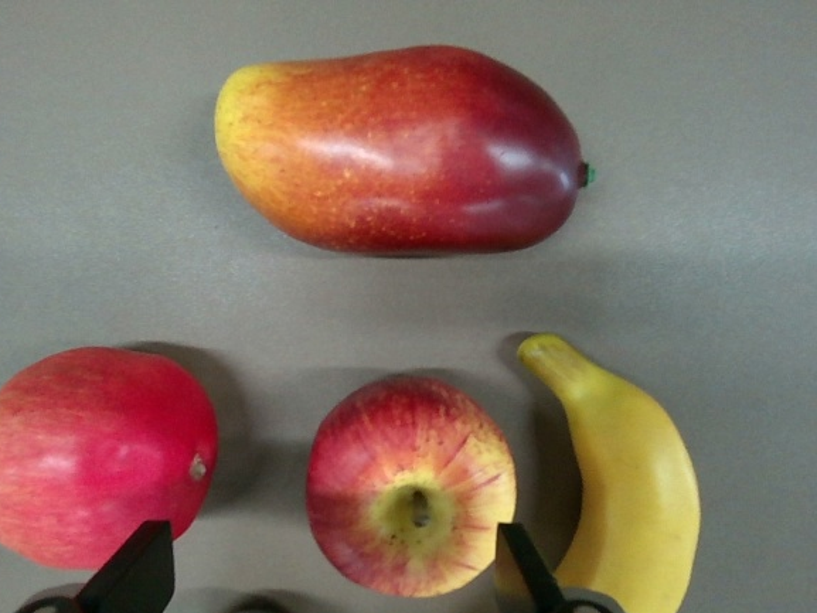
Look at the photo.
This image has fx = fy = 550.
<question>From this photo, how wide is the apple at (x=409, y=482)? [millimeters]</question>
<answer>65 mm</answer>
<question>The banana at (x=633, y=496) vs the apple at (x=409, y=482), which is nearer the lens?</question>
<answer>The apple</answer>
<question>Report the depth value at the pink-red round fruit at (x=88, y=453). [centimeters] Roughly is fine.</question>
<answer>16 cm</answer>
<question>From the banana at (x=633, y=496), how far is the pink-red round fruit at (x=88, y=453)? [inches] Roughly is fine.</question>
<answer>7 in</answer>
